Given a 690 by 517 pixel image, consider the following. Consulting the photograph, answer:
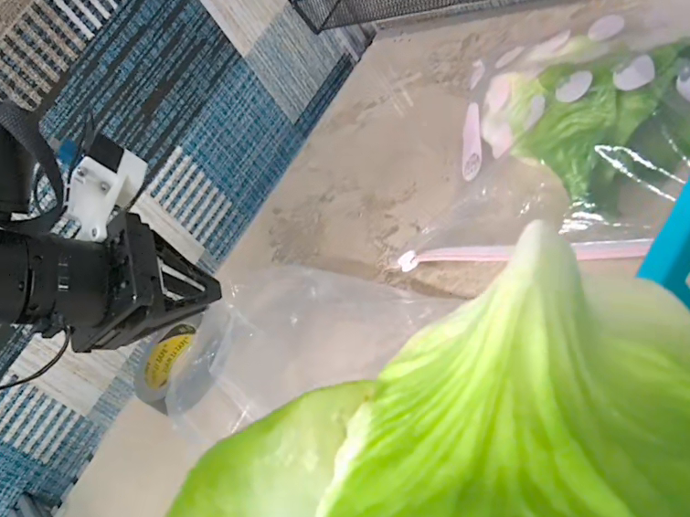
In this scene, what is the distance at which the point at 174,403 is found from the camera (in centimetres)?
62.1

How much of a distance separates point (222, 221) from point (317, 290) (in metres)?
0.279

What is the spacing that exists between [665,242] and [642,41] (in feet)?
0.626

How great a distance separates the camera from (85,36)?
2.325 ft

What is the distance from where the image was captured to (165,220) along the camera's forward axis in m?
0.793

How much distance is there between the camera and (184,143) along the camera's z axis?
796 mm

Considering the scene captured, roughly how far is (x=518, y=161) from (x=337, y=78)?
47.3 centimetres

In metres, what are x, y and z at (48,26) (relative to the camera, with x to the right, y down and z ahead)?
(-0.319, -0.228, 0.683)

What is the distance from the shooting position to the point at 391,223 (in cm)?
61.3

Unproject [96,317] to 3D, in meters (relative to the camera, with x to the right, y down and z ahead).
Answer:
(-0.170, 0.039, 0.414)

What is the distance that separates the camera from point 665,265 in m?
0.291

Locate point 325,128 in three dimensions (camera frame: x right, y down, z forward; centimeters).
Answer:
(-2.6, -14.9, 80.9)

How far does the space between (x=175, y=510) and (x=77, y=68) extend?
2.252ft

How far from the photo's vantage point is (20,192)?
14.46 inches

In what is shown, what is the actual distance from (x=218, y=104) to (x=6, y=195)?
0.484 m

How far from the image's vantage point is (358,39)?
93.7 cm

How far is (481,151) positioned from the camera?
20.88 inches

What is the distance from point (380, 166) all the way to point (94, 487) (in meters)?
0.450
